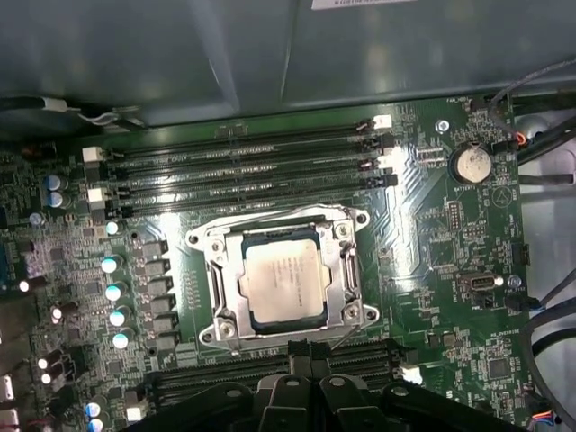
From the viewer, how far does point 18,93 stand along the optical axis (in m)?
0.136

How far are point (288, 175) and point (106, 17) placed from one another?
12.0cm

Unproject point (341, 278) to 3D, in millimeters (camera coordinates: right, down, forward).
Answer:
(30, 32, 199)

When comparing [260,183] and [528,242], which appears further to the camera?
[528,242]

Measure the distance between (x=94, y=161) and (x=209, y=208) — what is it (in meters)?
0.062

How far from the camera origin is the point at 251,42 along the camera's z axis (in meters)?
0.114

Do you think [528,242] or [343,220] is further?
[528,242]

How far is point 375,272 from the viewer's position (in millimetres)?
206

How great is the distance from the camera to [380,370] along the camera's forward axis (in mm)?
205

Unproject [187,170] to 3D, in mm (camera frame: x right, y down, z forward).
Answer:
(-55, -27, 195)

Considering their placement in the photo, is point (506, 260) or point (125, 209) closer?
point (125, 209)

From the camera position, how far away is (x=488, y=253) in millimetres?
210

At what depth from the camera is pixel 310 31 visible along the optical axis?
0.360 feet

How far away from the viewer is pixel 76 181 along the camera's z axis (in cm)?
19.4

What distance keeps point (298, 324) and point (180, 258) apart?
76 millimetres

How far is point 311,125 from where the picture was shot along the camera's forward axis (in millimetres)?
198

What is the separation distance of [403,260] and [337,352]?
65 mm

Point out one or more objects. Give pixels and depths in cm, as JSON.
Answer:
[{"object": "cpu", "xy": [283, 284], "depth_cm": 19.6}]
